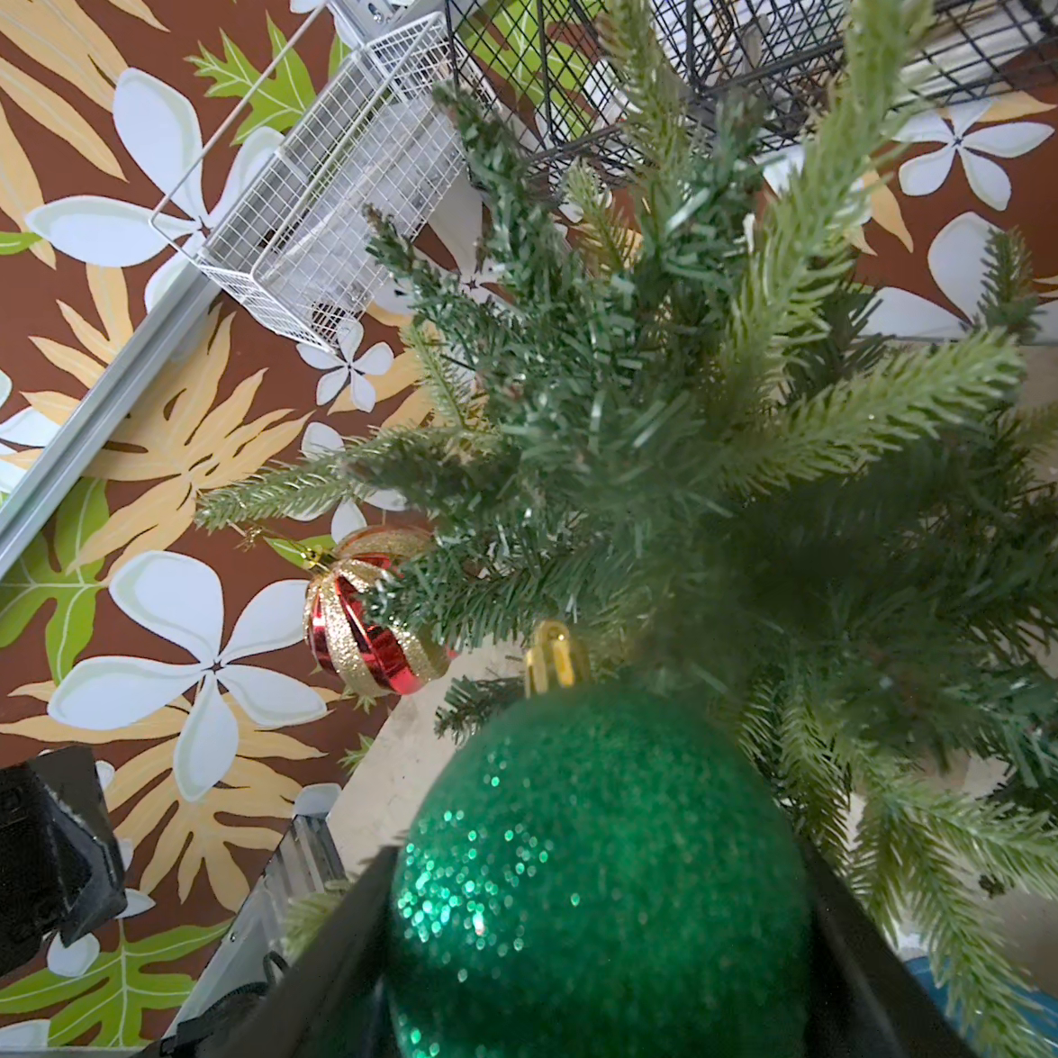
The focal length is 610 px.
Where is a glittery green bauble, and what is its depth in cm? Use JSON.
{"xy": [600, 883], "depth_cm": 6.7}
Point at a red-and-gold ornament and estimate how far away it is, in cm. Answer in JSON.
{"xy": [384, 658], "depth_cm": 26.1}
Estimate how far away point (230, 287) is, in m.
0.55
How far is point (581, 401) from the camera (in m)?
0.12
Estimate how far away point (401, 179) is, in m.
0.51
